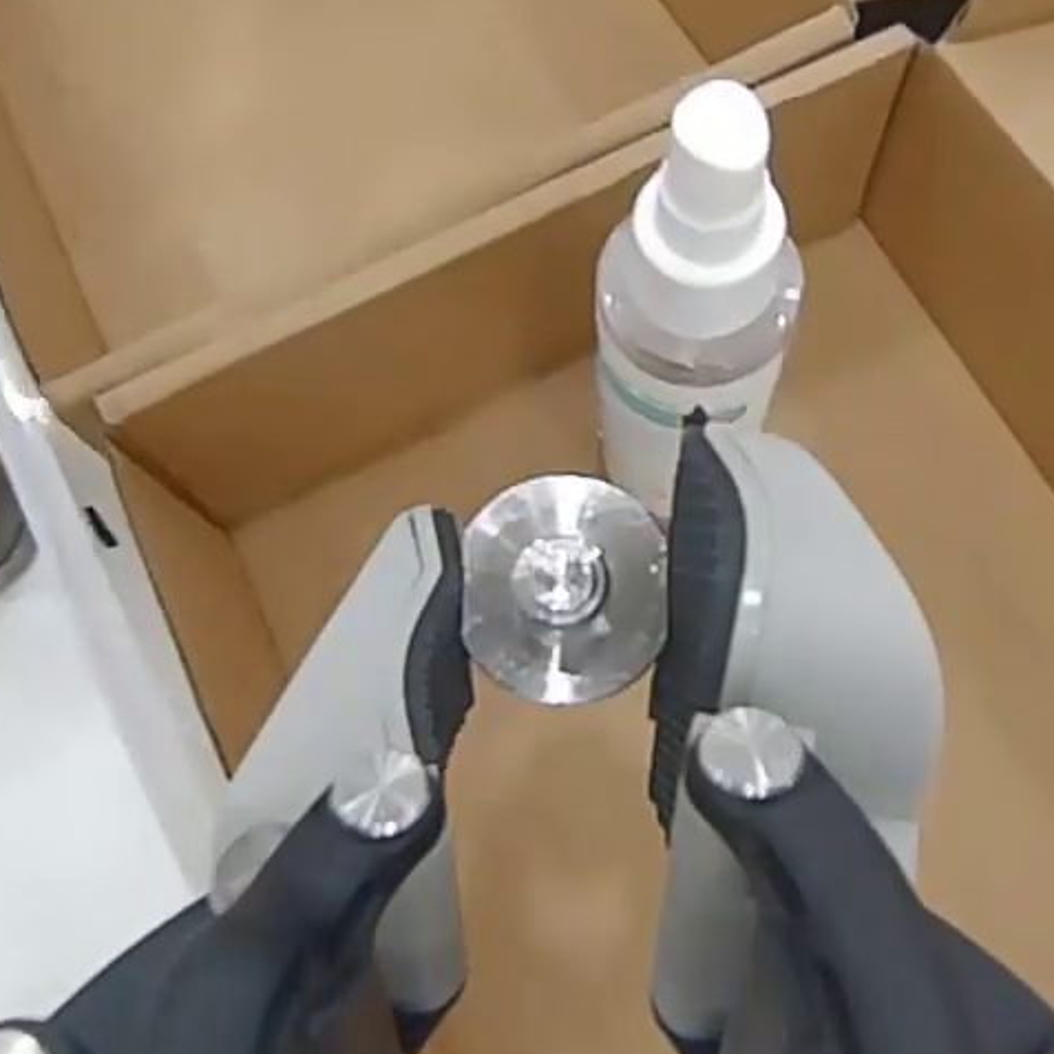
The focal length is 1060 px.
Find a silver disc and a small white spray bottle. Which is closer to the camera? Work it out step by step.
Silver disc: pixel (566, 577), depth ≈ 12.6 cm
Small white spray bottle: pixel (694, 292), depth ≈ 18.1 cm
Depths: 12.6 < 18.1
Closer: silver disc
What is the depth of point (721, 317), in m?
0.186
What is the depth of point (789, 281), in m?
0.191
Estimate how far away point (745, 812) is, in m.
0.086
